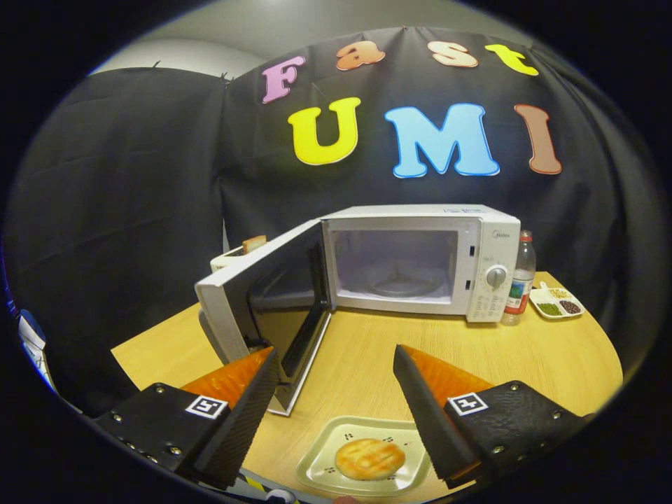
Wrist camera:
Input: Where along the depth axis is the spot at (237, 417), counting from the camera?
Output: 6.0 cm.
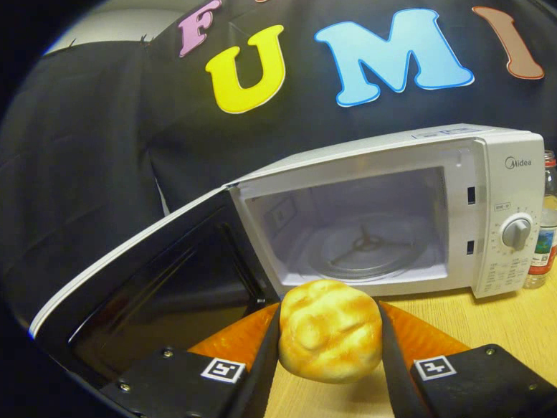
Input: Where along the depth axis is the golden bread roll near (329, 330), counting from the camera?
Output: 10.0 cm.
